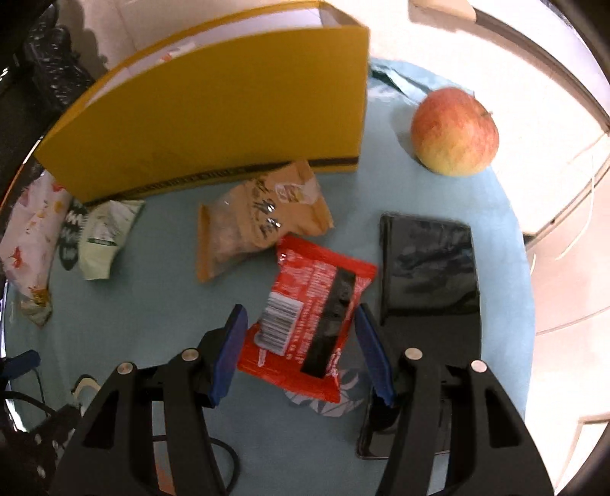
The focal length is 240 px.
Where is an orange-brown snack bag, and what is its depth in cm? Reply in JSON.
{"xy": [259, 225], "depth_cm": 13.7}
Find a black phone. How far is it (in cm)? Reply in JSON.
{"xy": [426, 275], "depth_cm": 13.5}
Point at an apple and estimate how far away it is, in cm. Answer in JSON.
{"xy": [455, 132], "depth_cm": 12.6}
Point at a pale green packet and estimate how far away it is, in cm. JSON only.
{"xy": [103, 237], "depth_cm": 15.4}
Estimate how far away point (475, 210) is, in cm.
15.6
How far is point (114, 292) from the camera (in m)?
0.16
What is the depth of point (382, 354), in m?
0.08
